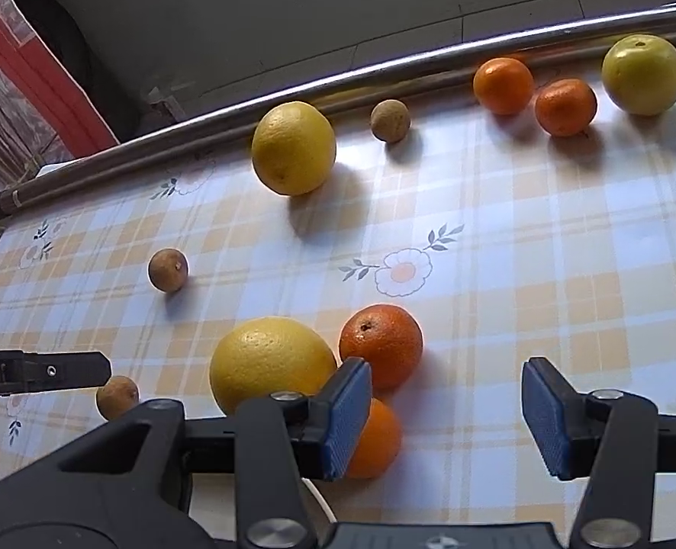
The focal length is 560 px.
Input: Please tell me whether the surface at (263, 374) or the surface at (290, 23) is farther from the camera.
a) the surface at (263, 374) b) the surface at (290, 23)
Output: b) the surface at (290, 23)
Input: Guess how far the oranges at (381, 345) is from the lens.
a) 48 centimeters b) 24 centimeters
Output: b) 24 centimeters
Input: How far is the surface at (106, 303) from where the picture was taken?
a) 25 centimeters b) 41 centimeters
Output: b) 41 centimeters
Input: How much farther from the camera is the surface at (14, 210) than the surface at (205, 329)?
a) 16 centimeters b) 25 centimeters c) 10 centimeters
Output: b) 25 centimeters
Input: how far away is the oranges at (381, 345) from the surface at (290, 23)
a) 140 centimeters b) 267 centimeters
Output: a) 140 centimeters
Input: the surface at (408, 462) further than 50 centimeters from cam
a) No b) Yes
Output: a) No
Input: Depth reading at the surface at (394, 428)?
a) 9 centimeters b) 23 centimeters c) 6 centimeters d) 15 centimeters
Output: b) 23 centimeters
